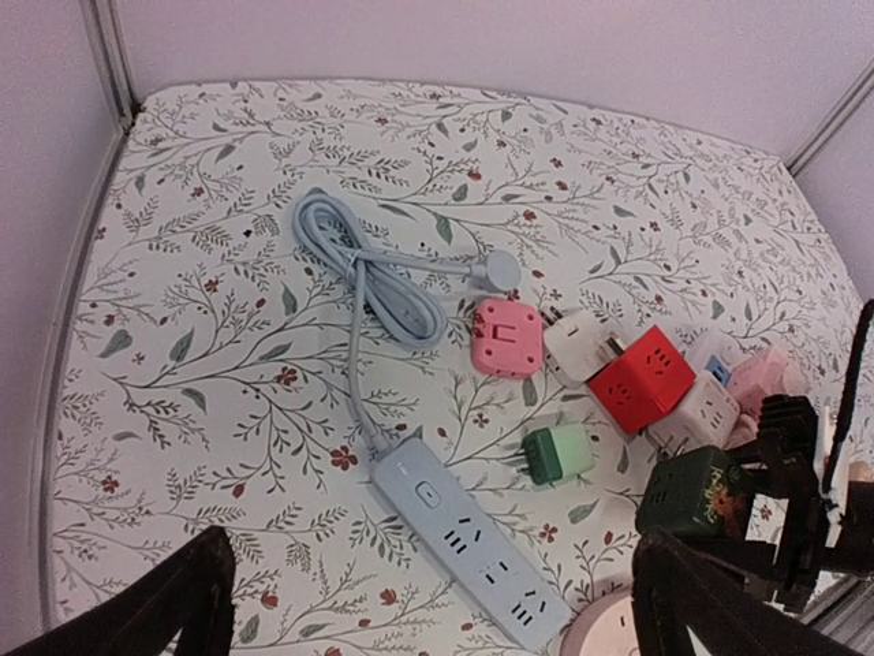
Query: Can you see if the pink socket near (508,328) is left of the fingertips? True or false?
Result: False.
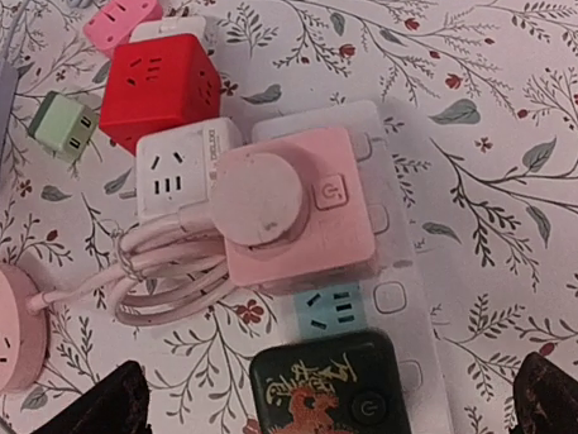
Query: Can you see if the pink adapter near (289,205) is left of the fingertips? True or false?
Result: True.
